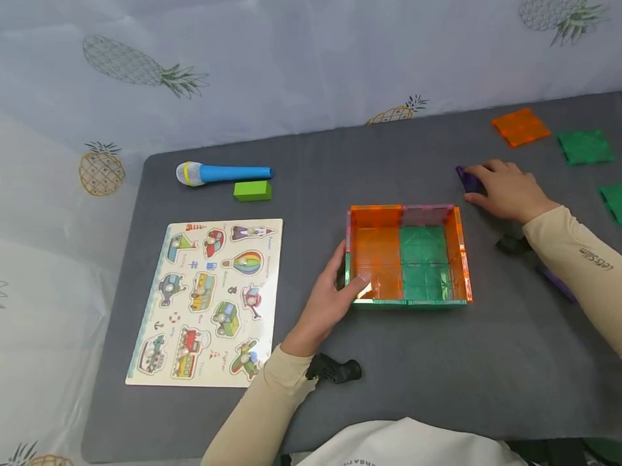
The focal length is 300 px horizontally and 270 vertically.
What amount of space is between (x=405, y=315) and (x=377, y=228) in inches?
6.37

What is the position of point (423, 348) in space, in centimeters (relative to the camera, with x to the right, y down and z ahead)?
(16.3, 18.8, 42.0)

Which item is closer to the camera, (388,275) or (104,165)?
(388,275)

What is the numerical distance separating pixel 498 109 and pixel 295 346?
0.609m

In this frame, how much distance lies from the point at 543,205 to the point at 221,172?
1.753 feet

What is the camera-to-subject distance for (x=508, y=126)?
52.8 centimetres

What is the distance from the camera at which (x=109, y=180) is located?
69.7 centimetres

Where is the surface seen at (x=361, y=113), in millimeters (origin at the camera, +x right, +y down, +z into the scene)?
(101, -264, 584)

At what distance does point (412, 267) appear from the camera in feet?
1.529

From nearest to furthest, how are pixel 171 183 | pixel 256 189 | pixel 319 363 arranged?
pixel 319 363 < pixel 256 189 < pixel 171 183

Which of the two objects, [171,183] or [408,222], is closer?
[408,222]

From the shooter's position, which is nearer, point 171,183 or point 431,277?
point 431,277

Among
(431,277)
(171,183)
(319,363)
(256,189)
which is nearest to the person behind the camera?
(319,363)

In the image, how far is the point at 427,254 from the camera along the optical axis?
47.0 centimetres

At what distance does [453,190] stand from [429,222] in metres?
0.087

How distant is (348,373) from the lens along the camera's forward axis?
0.378m

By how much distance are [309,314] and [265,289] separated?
0.474 feet

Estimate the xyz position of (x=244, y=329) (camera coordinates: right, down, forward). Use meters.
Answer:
(-0.103, 0.169, 0.485)

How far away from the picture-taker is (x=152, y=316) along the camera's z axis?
0.529m

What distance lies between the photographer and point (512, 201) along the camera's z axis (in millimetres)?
382

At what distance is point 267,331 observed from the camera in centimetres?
47.8

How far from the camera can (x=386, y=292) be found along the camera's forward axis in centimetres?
45.6

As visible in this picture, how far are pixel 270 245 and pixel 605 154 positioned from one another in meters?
0.608
